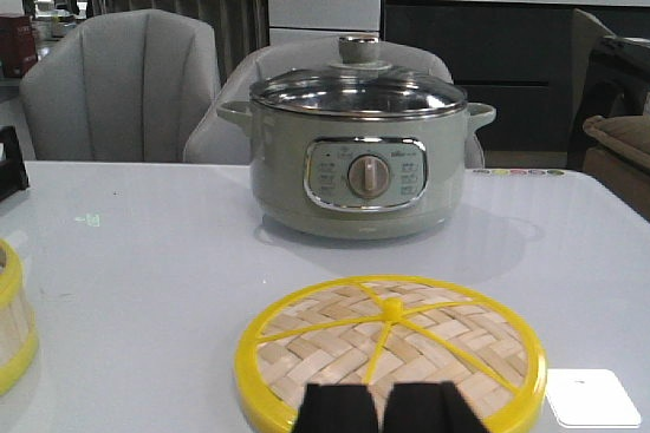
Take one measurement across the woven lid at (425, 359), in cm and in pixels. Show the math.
Actual size ≈ 21.4 cm
Edges: (236, 359), (544, 360)
Size in pixels = √((544 - 236)² + (360 - 359)²) = 308 px
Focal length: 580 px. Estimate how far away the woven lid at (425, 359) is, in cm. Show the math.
Distance = focal length × actual size / size in pixels = 580 × 21.4 / 308 = 40.3 cm
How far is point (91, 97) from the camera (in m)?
1.445
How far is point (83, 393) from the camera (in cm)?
39.4
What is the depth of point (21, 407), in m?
0.380
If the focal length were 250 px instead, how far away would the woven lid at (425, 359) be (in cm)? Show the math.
Distance = focal length × actual size / size in pixels = 250 × 21.4 / 308 = 17.4 cm
